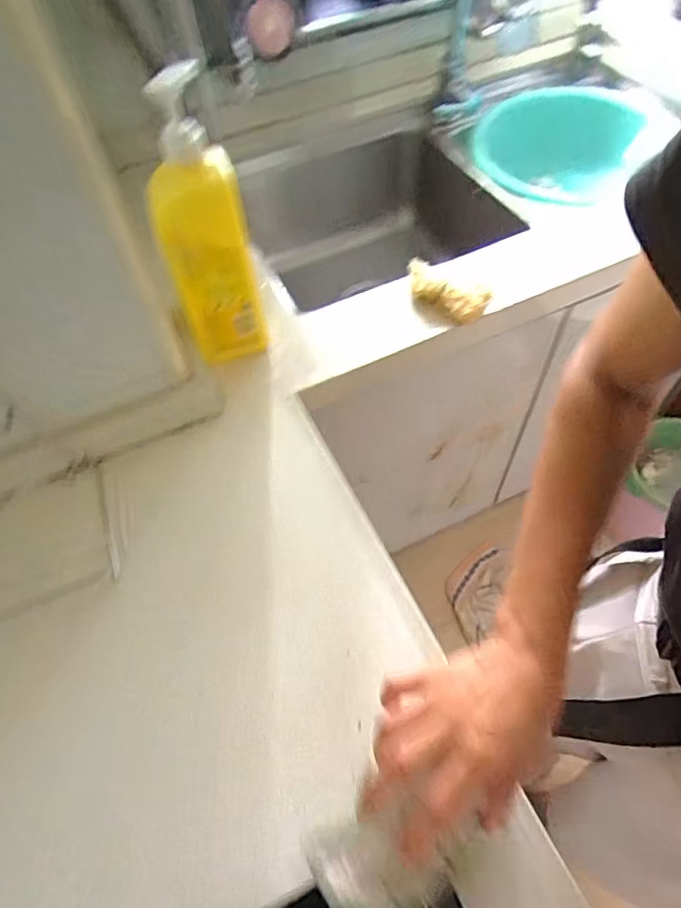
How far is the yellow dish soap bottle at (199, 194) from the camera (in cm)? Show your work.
Endpoints: (165, 66), (228, 362)
Real span ≈ 30.7 cm
Apparent span = √((228 - 165)² + (362 - 66)²) = 303 px
Focal length ≈ 520 px
Depth = focal length · real span / apparent span = 520 · 30.7 / 303 = 52.7 cm
